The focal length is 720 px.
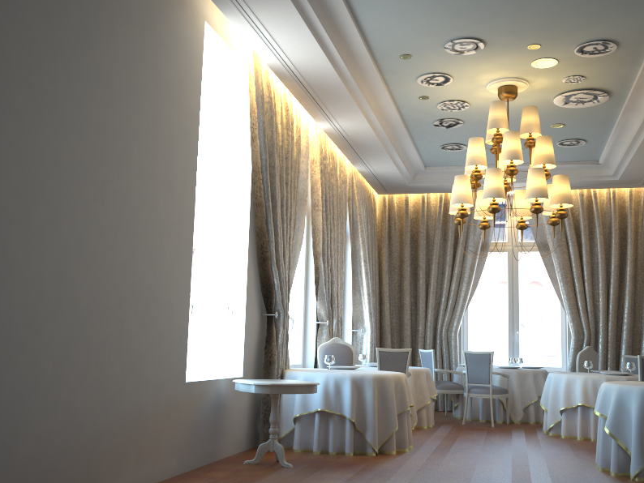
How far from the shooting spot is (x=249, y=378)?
7.68 metres

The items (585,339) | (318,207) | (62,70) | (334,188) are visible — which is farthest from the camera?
(585,339)

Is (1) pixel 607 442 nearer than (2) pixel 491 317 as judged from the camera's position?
Yes

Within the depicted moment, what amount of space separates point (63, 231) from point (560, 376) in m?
7.37

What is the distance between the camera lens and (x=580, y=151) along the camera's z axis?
1153cm

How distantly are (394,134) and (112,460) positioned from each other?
691 cm

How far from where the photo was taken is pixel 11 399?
159 inches

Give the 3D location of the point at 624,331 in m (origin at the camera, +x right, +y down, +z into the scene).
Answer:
(5.22, 1.55, 12.45)

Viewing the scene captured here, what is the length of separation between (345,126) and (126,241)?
5.06 metres

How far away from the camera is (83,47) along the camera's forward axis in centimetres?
475

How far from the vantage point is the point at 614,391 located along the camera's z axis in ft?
22.3

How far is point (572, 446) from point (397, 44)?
16.8 feet

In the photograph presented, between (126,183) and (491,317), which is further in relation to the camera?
(491,317)

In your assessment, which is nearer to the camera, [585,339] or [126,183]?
[126,183]

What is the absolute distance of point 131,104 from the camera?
5.35m

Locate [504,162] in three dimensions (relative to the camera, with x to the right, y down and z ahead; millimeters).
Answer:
(2103, -910, 8283)

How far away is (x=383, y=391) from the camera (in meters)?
7.67

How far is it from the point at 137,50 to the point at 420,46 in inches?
134

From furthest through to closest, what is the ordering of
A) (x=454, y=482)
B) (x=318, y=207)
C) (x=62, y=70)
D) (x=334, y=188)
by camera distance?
1. (x=334, y=188)
2. (x=318, y=207)
3. (x=454, y=482)
4. (x=62, y=70)

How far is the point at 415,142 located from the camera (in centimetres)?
1129

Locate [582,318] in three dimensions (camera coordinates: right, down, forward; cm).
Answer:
(457, 136, 1261)

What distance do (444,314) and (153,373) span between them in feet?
27.7

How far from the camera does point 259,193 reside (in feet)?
25.5
